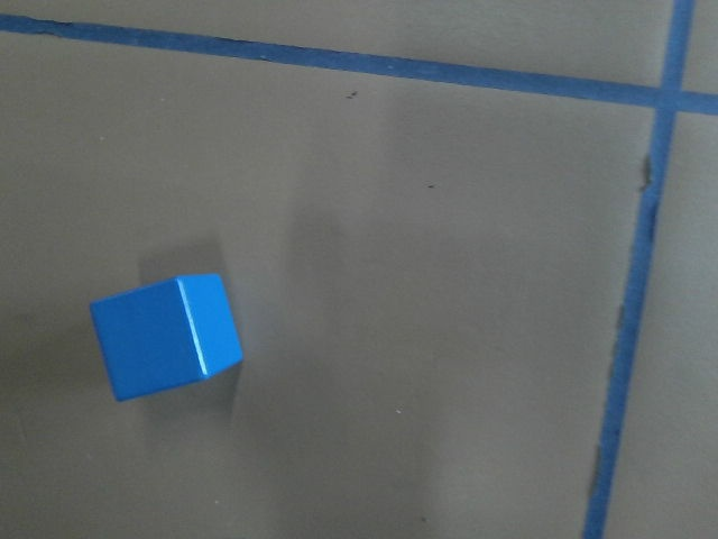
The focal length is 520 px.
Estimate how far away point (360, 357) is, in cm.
28.1
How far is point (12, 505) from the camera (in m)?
0.310
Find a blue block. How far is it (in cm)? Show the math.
Position in the image: (165, 334)
Endpoints: (103, 353), (231, 316)
Size in pixels = √((231 − 103)² + (353 − 316)²) = 133 px
True size ≈ 6.4 cm
Depth = focal length × true size ÷ size in pixels = 520 × 6.4 ÷ 133 = 25.0 cm
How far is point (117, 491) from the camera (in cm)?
30.1
